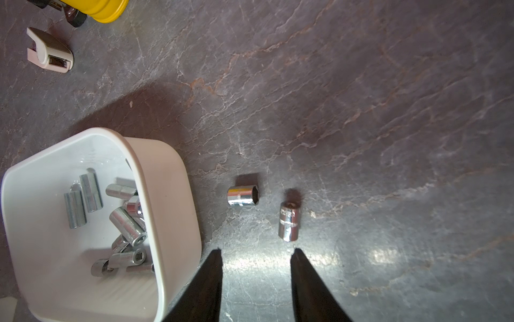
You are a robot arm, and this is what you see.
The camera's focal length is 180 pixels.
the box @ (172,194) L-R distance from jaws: Left 7.3 cm
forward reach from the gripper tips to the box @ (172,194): 6.5 cm
